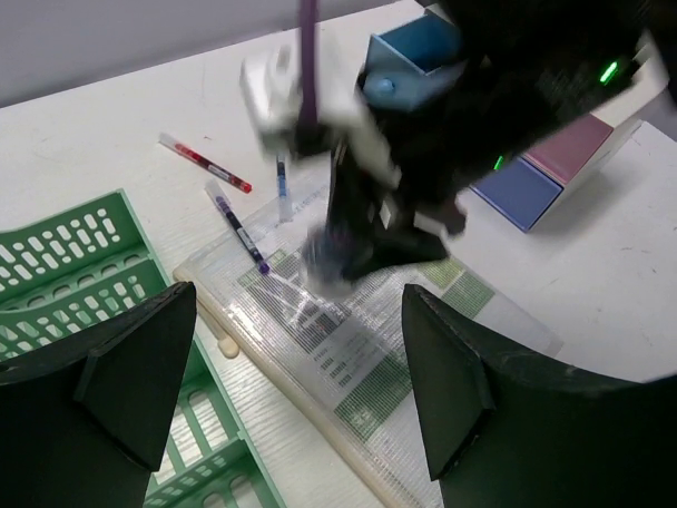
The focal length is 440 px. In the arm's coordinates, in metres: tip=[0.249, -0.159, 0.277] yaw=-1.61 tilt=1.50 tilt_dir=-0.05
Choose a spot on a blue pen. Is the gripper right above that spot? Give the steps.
Blue pen: pixel (213, 187)
Spot straight below the gripper: (277, 447)
Offset right in the image ≈ -0.090 m
Offset up in the image ≈ 0.276 m
Image right, in the arm's axes = (cos(yaw), sin(yaw)) = (cos(-1.61), sin(-1.61)) = (-0.039, -0.999)
Image up, in the arm's axes = (-sin(yaw), cos(yaw)) = (0.999, -0.039)
Move = offset right × image right + offset up × image up = -0.090 × (-0.039, -0.999) + 0.276 × (0.999, -0.039) = (0.279, 0.079) m
New position = tip + move = (0.249, -0.159) + (0.279, 0.079) = (0.528, -0.080) m
Distance to move = √(0.279² + 0.079²) = 0.290 m
Lined up (within 0.02 m)? 0.290 ≥ 0.02, so no
